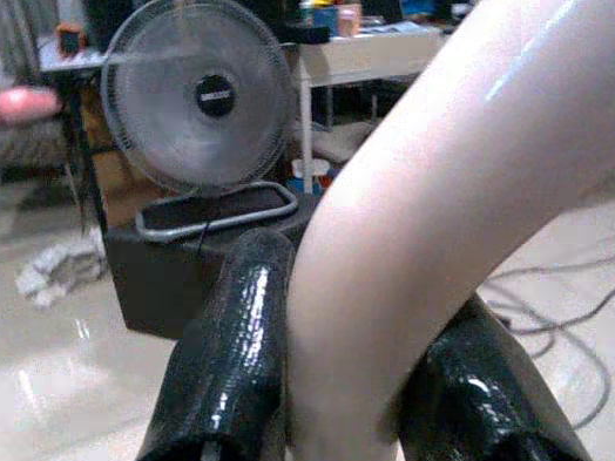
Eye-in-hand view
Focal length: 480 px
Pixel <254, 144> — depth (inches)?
41.8 inches
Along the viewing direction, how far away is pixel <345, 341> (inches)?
2.5 inches
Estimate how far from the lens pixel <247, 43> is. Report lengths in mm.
1009 millimeters
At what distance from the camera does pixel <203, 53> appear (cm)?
97.0 centimeters
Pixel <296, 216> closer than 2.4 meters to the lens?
yes
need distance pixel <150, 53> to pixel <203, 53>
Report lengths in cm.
10.6 centimeters
